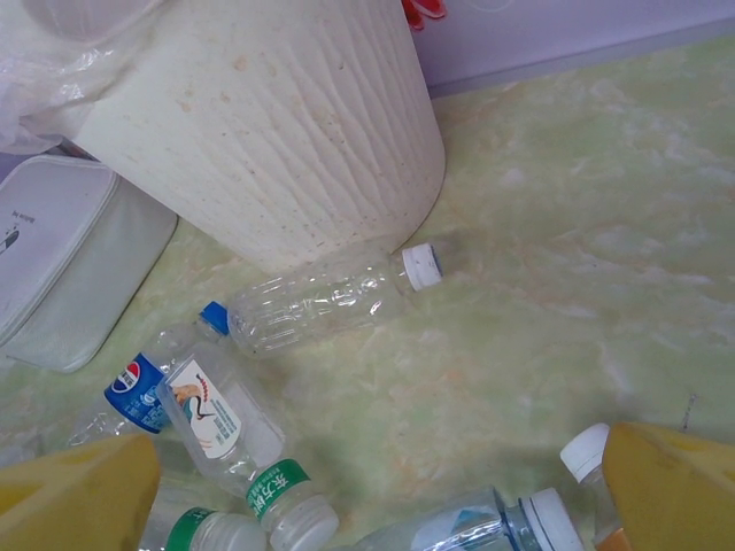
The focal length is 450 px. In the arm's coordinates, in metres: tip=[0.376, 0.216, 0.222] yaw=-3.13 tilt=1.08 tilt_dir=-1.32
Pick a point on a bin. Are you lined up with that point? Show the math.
Bin: at (264, 126)
Where the gripper would land if it went straight down: (515, 519)
Offset right in the picture ~ -0.076 m
Offset up in the picture ~ 0.183 m
Picture right, in the arm's axes = (cos(yaw), sin(yaw)) = (cos(-3.13), sin(-3.13)) = (-1.000, -0.012)
Picture up, in the arm's axes = (-sin(yaw), cos(yaw)) = (0.012, -1.000)
Move = offset right * picture right + offset up * picture up = -0.076 * (-1.000, -0.012) + 0.183 * (0.012, -1.000) = (0.078, -0.182) m
Target = tip + move = (0.376, 0.216) + (0.078, -0.182) = (0.454, 0.034) m
Distance to move = sqrt(0.078**2 + (-0.182)**2) = 0.198 m
Lined up (within 0.02 m)? 0.198 >= 0.02, so no
